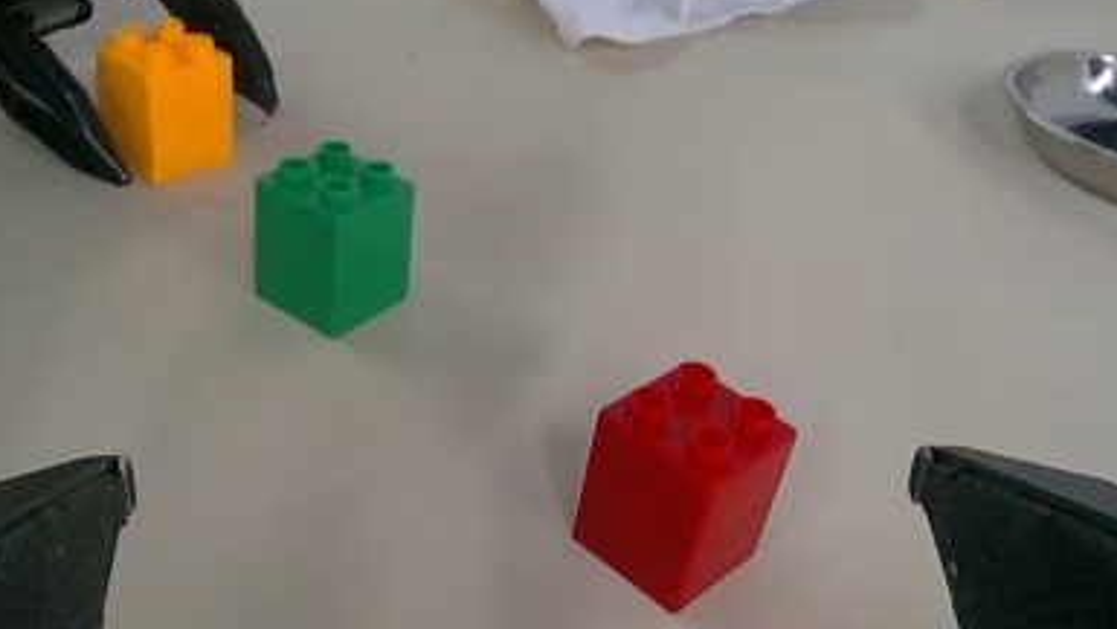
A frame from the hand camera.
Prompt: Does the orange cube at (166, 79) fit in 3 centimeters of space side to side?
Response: no

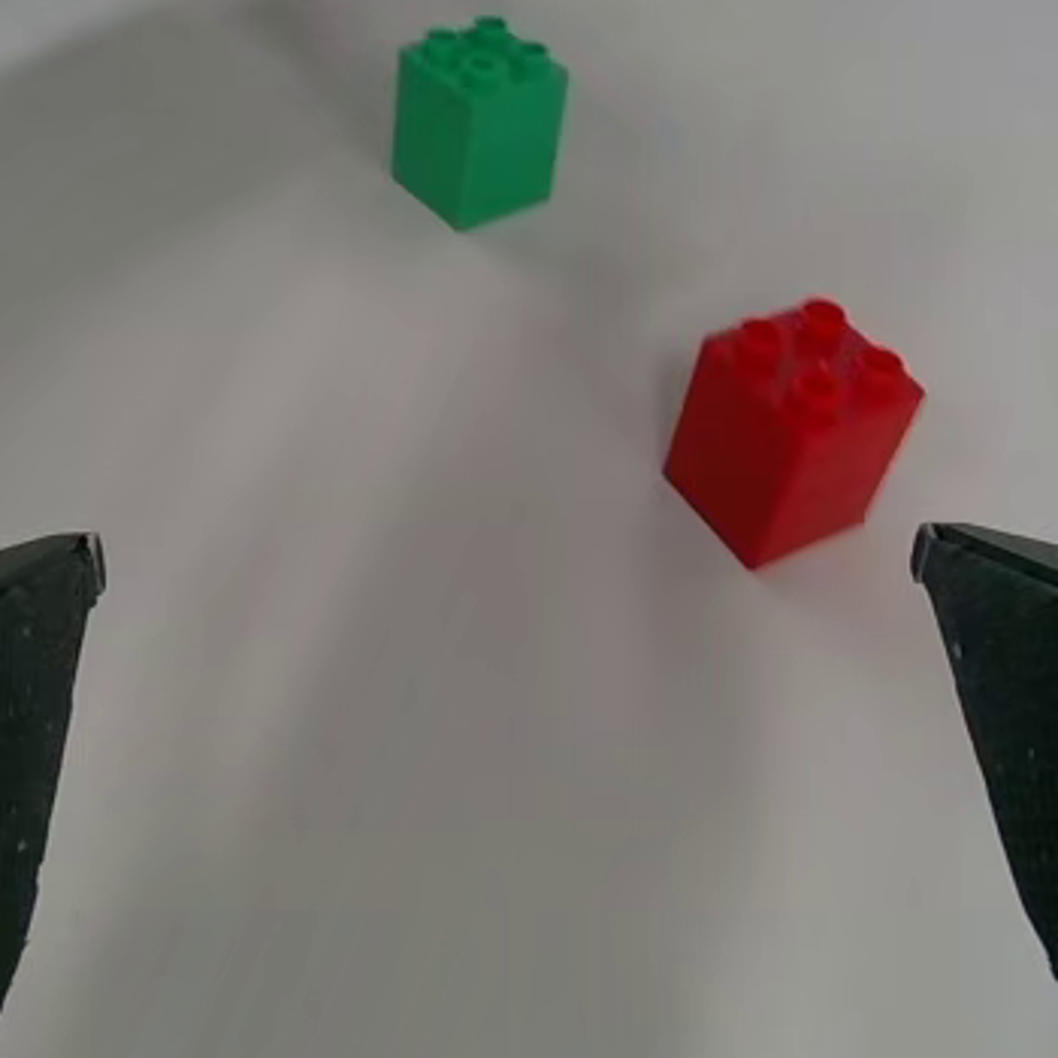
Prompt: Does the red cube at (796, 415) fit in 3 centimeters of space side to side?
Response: no

